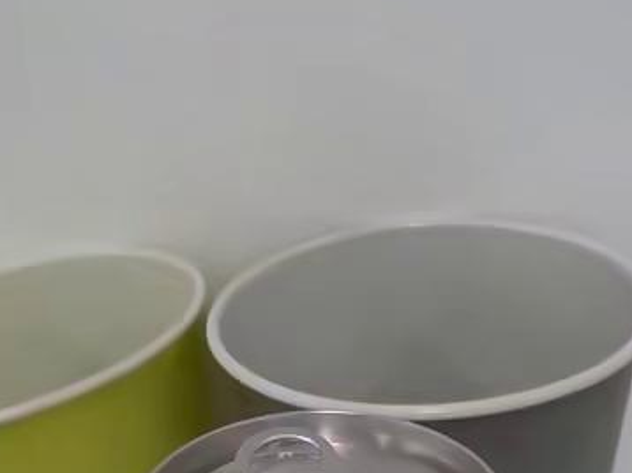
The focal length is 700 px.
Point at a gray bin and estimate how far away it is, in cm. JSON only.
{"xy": [451, 376], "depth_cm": 44.1}
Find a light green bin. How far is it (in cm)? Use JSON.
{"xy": [34, 447], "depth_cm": 28.9}
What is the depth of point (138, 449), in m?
0.32
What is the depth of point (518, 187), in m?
0.41
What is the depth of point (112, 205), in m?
0.44
